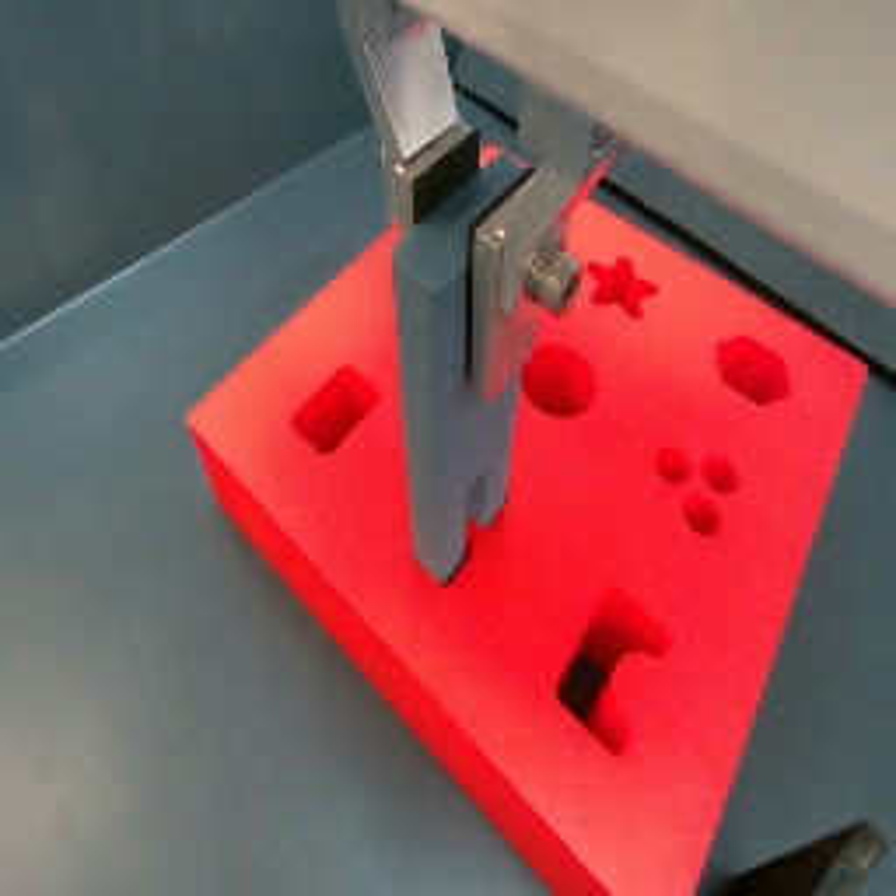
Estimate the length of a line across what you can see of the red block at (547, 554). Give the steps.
Physical size ≈ 24.4 cm
Edges: (387, 699), (800, 326)
Size in the image = √((800 - 387)² + (699 - 326)²) = 557 px
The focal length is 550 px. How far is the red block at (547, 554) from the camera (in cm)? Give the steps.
Distance from the camera = focal length · physical size / size in the image = 550 · 24.4 / 557 = 24.1 cm
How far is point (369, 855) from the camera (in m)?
0.205
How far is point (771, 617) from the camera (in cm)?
20.1
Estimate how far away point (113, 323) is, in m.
0.336
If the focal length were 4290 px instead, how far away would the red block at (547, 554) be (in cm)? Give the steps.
Distance from the camera = focal length · physical size / size in the image = 4290 · 24.4 / 557 = 187.9 cm
